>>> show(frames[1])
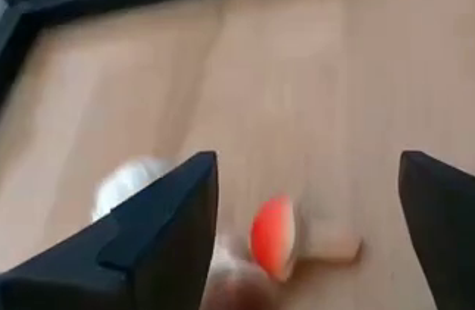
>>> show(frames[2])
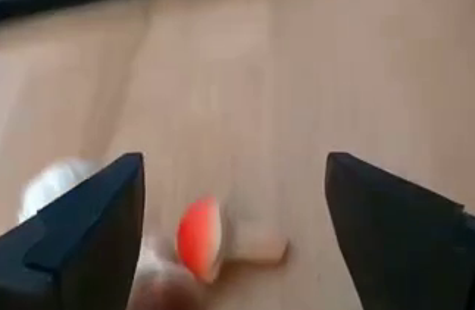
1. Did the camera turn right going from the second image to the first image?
no
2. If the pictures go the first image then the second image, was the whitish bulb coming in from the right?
yes
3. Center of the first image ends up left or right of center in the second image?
left
